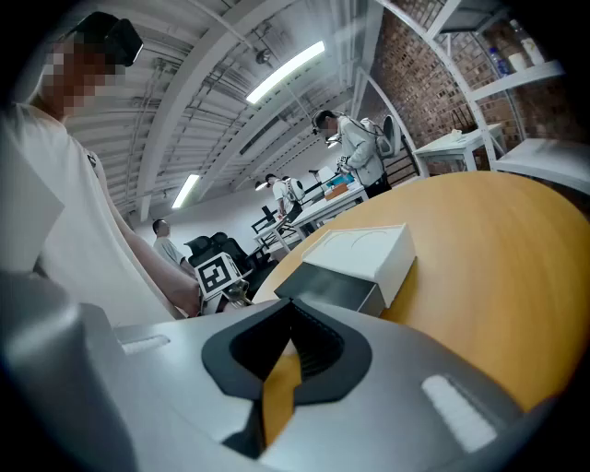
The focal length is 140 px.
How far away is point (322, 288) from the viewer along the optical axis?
0.710ft

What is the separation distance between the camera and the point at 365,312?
0.467 ft

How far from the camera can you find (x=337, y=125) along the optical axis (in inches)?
41.54

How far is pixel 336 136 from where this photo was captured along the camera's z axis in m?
1.118

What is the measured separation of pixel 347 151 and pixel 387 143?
1.279ft

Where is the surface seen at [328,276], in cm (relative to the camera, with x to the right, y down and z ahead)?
(5.8, 7.5, 23.3)

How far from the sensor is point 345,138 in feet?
3.401

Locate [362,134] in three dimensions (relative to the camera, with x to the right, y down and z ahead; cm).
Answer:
(55.5, -81.5, 93.8)

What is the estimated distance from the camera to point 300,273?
0.299m

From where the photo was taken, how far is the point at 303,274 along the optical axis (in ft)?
0.943

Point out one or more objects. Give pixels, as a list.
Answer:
- box (364, 254)

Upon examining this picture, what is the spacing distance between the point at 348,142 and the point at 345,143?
0.037 m

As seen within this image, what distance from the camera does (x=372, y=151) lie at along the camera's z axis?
97.1cm
